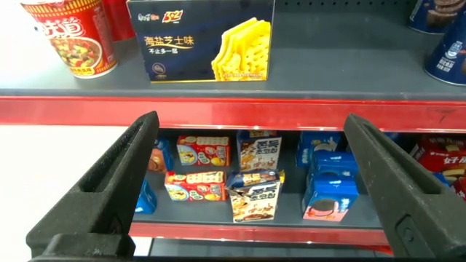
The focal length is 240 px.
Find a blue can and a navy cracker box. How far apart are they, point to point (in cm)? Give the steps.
Blue can: pixel (445, 65), depth ≈ 30.8 cm
Navy cracker box: pixel (204, 37), depth ≈ 27.8 cm
Difference across the image ≈ 31.3 cm
Depth difference = 30.8 − 27.8 = 3.0 cm
Straight-line distance = √(difference across the image² + depth difference²) = √(31.3² + 3.0²) = 31.4 cm
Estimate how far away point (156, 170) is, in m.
0.69
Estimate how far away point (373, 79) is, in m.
0.32
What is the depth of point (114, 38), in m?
0.41
